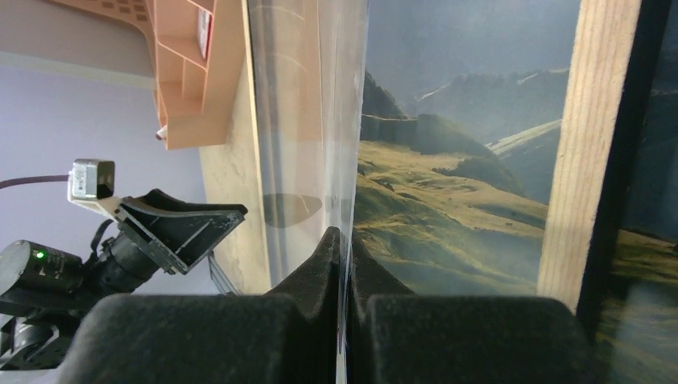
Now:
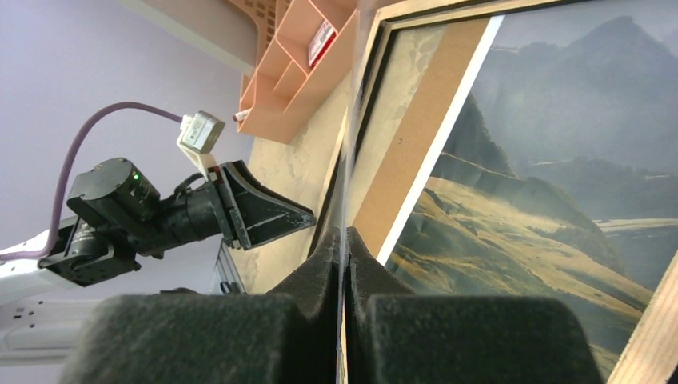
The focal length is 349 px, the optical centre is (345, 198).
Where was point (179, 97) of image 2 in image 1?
[102, 136]
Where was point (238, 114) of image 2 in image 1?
[160, 132]
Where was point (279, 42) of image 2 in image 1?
[163, 43]
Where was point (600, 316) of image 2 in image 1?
[516, 246]
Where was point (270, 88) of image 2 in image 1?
[179, 94]
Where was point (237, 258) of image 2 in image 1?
[224, 268]
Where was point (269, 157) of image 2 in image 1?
[214, 161]
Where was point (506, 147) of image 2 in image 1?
[391, 88]
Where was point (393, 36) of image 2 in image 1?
[267, 1]
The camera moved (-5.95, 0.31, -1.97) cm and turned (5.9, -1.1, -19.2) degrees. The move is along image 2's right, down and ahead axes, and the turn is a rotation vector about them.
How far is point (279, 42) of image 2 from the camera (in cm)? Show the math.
Same point in image 1: (163, 43)
Lens distortion: small
With the camera's turn undone = (163, 43) rotated by (-5.9, 1.1, 19.2) degrees = (231, 38)
Shift in x = 231 - 279 = -48 px
Pixels from centre = 231 - 345 = -114 px
Depth = (focal length × move right - pixels from centre × move ahead) / shift = (349 × (-5.95) - (-114) × (-1.97)) / (-48) = (-2076.55 - 224.58) / (-48) = -2301.13 / (-48) = 47.9 cm
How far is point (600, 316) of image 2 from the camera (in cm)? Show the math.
Same point in image 1: (516, 246)
Lens distortion: small
With the camera's turn undone = (516, 246) rotated by (-5.9, 1.1, 19.2) degrees = (497, 341)
Shift in x = 497 - 600 = -103 px
Pixels from centre = 497 - 345 = 152 px
Depth = (focal length × move right - pixels from centre × move ahead) / shift = (349 × (-5.95) - 152 × (-1.97)) / (-103) = (-2076.55 - (-299.44)) / (-103) = -1777.11 / (-103) = 17.3 cm
